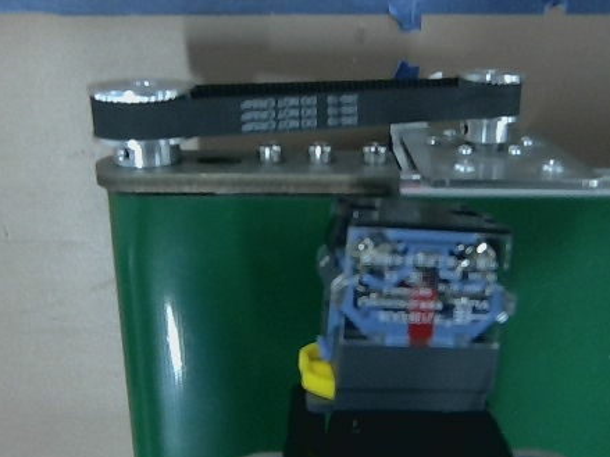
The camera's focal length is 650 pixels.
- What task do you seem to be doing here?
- I seem to be handling a dark, boxy electrical-looking part over a green conveyor belt.
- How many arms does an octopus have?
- An octopus has eight arms.
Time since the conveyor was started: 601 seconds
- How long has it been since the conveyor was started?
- 601 seconds
- What is the direct line distance between point x=43, y=161 and the spot at x=421, y=307? Roughly is fine. Answer in a sentence.
- The distance of point x=43, y=161 from the spot at x=421, y=307 is about 7 inches.
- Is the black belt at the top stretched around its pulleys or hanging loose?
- Stretched around them
- Q: distance between point x=313, y=229 and point x=147, y=60? Roughly is fine. Answer in a sentence.
- The direct distance between point x=313, y=229 and point x=147, y=60 works out to 4 inches.
- The spot at x=421, y=307 or point x=313, y=229: which one is nearer the camera? Answer in a sentence.
- Of point x=313, y=229 and the spot at x=421, y=307, the one nearer the lens is the spot at x=421, y=307.
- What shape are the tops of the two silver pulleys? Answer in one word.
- Round
